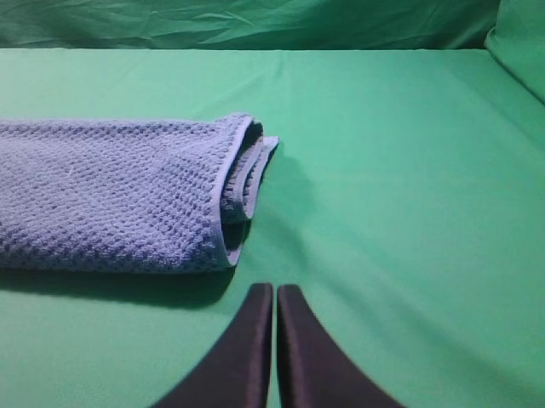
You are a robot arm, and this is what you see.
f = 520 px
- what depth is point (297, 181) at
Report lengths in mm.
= 436
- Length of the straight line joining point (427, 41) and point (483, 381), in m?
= 0.612
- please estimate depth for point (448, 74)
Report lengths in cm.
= 63.3
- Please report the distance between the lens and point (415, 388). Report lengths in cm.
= 26.2
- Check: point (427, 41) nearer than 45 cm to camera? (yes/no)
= no
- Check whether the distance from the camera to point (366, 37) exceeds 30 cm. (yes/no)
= yes
